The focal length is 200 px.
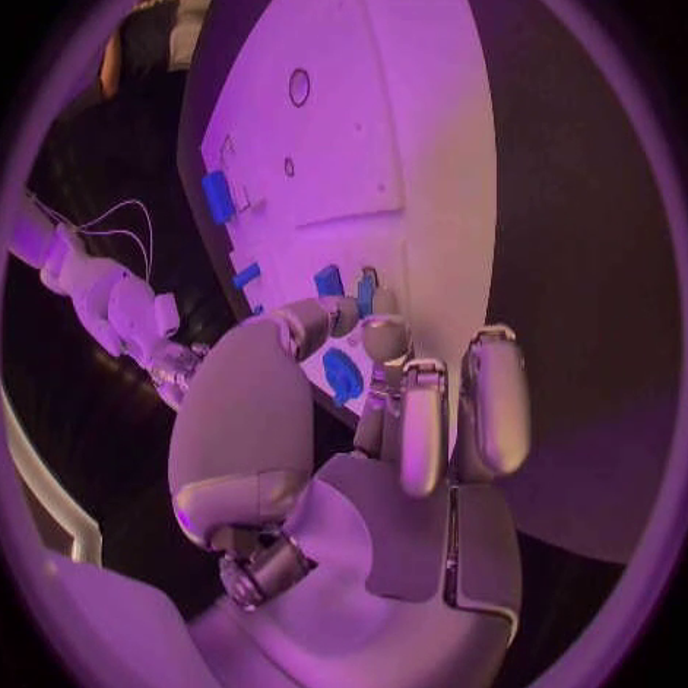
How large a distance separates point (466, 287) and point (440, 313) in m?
0.024

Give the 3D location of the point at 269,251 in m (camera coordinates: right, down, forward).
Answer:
(-0.091, -0.090, 0.221)

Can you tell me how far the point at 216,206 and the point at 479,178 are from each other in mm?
293

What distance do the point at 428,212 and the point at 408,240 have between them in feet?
0.062

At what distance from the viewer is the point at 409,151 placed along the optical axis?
80 millimetres

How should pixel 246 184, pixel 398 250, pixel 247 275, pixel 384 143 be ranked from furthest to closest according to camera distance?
1. pixel 247 275
2. pixel 246 184
3. pixel 398 250
4. pixel 384 143

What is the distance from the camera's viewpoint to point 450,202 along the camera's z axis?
0.081 metres

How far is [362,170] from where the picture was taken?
0.316 ft

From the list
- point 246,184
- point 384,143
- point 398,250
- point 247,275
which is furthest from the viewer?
point 247,275

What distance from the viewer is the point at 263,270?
0.829ft

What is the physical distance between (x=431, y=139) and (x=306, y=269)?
14.2cm

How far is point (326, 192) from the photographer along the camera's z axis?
0.394 feet

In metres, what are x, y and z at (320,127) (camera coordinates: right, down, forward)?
(-0.015, -0.109, 0.096)

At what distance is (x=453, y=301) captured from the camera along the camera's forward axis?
0.107 meters

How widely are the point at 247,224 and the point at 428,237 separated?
236 mm

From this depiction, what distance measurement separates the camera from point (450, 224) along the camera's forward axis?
0.087 meters

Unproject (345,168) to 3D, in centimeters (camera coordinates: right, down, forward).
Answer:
(0.1, -8.5, 10.2)

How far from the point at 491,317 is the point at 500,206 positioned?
5.0 cm

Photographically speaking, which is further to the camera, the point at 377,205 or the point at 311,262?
the point at 311,262

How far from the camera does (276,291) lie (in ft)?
0.834

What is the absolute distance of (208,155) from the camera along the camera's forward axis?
0.215m

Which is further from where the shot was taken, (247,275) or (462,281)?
(247,275)
